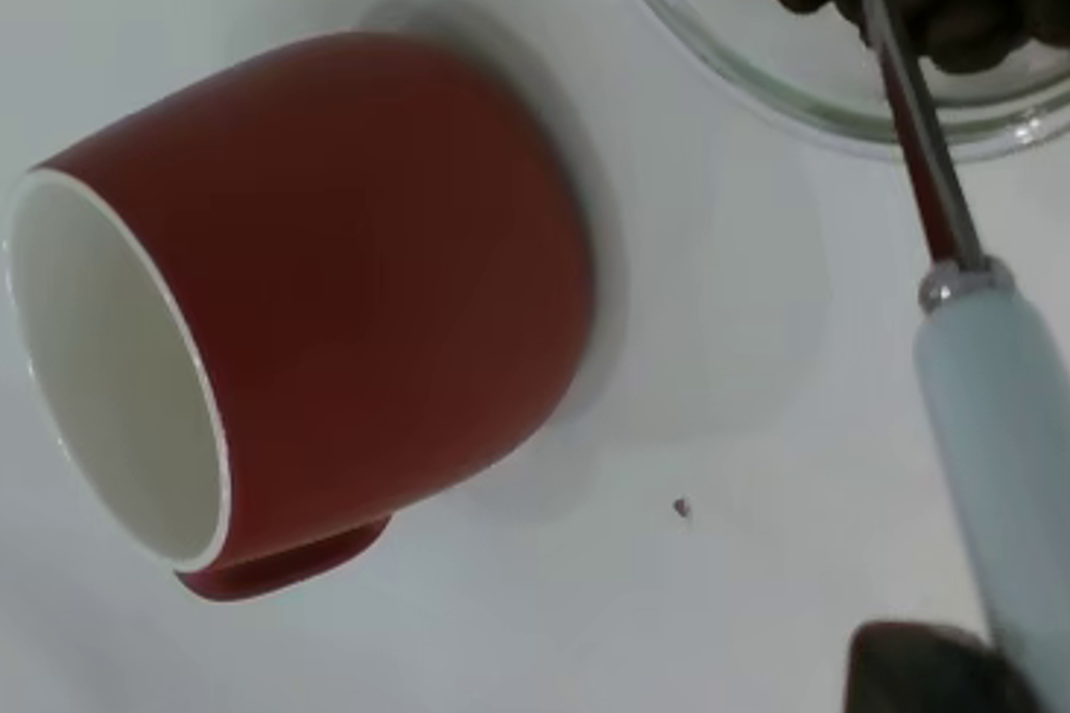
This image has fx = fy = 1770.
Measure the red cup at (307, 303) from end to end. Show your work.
True size ≈ 11.3 cm
Edges: (59, 428), (563, 176)
Apparent size = √((563 - 59)² + (428 - 176)²) = 563 px
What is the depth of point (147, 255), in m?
0.299
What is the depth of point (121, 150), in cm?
32.1
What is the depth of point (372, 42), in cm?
35.2
